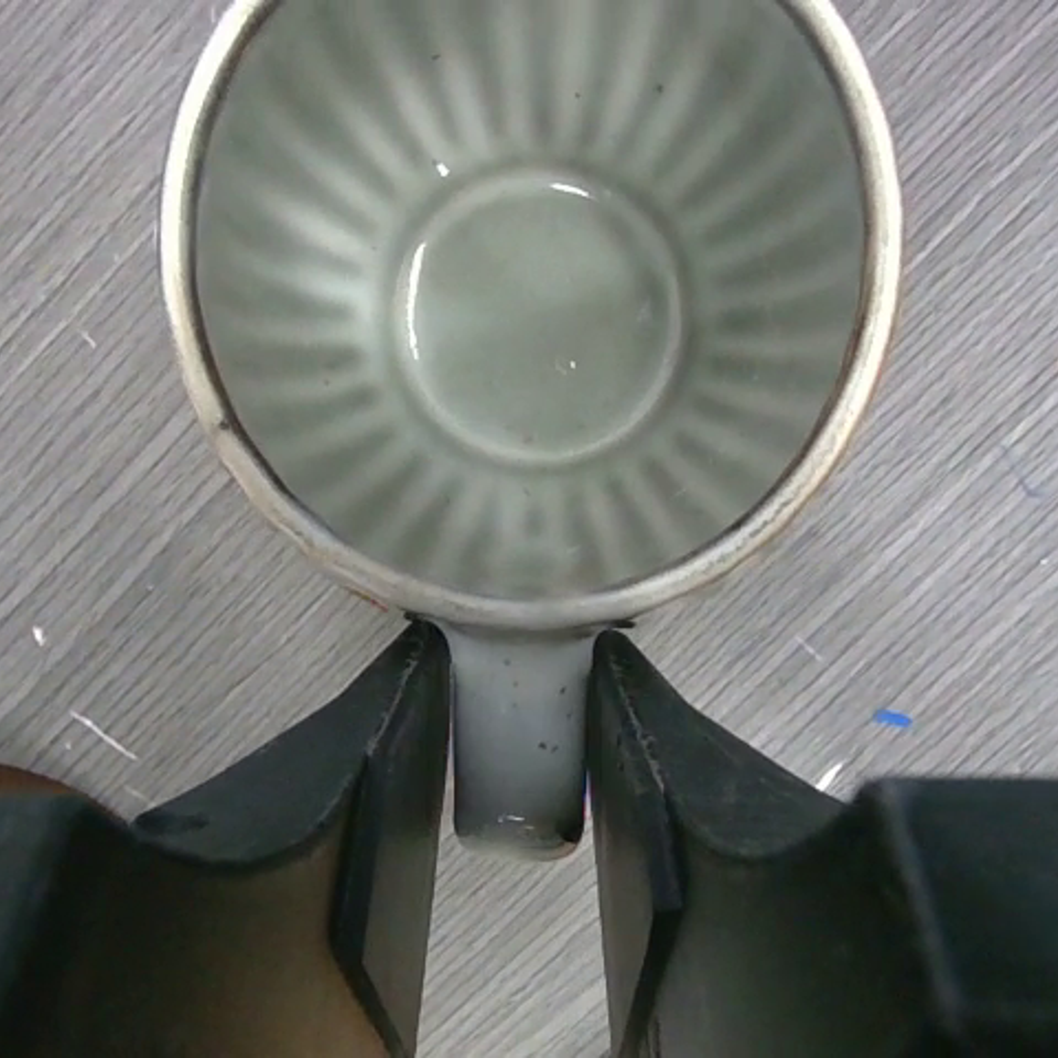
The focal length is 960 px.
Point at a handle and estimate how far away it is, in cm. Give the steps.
Position in the image: (519, 673)
Opposite edges: (510, 856), (517, 633)
Size in the image = sqrt((517 - 510)^2 + (856 - 633)^2) = 223 px
Physical size: about 2.9 cm
Depth = focal length * physical size / size in the image = 960 * 2.9 / 223 = 12.5 cm
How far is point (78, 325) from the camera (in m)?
0.193
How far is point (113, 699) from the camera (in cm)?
20.0
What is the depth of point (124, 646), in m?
0.199
